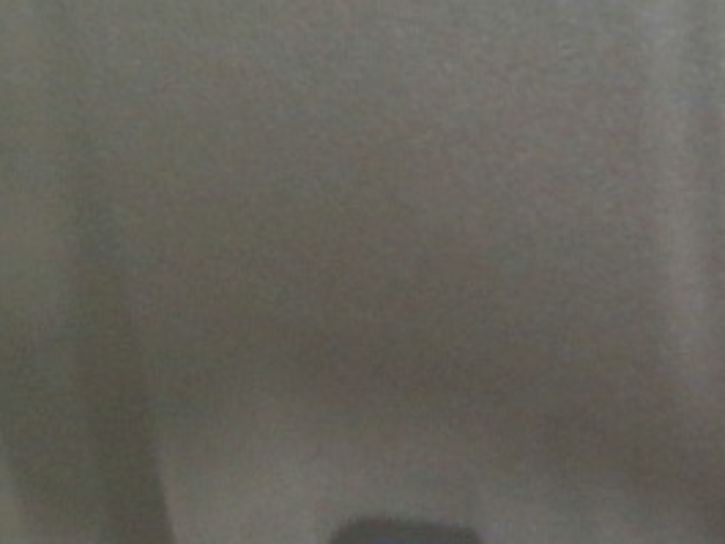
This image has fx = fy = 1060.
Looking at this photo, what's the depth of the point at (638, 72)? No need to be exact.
about 129 millimeters
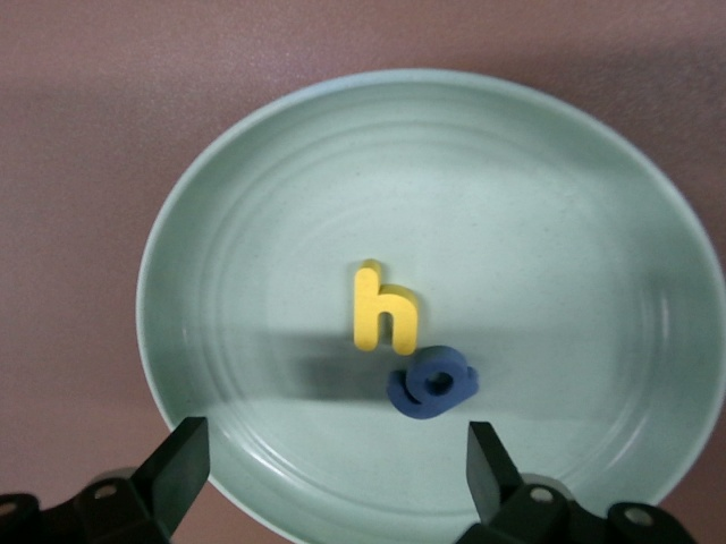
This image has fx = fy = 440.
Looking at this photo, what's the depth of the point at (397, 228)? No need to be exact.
about 156 millimeters
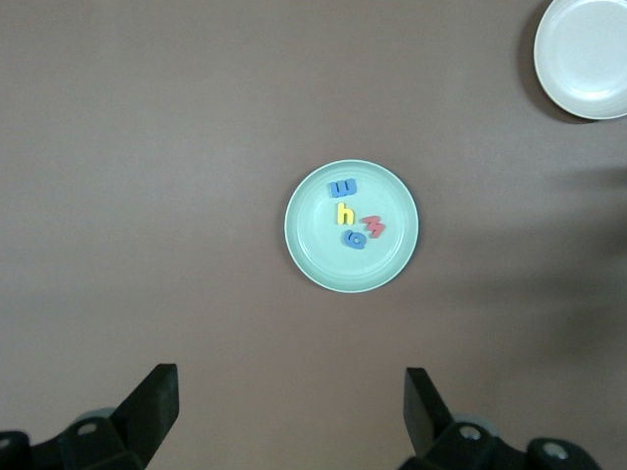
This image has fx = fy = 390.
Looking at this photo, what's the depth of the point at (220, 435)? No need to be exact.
about 647 millimeters
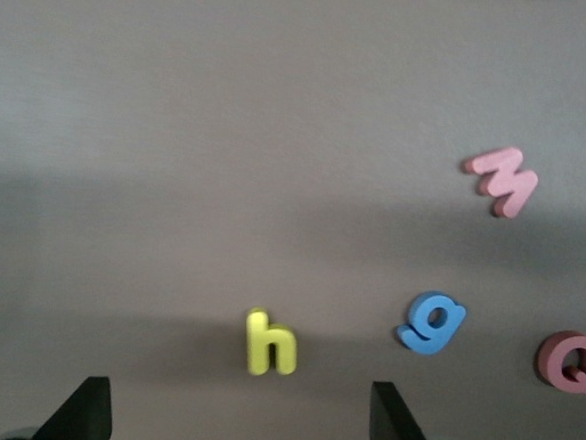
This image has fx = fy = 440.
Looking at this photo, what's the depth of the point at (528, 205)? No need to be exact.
about 233 millimeters
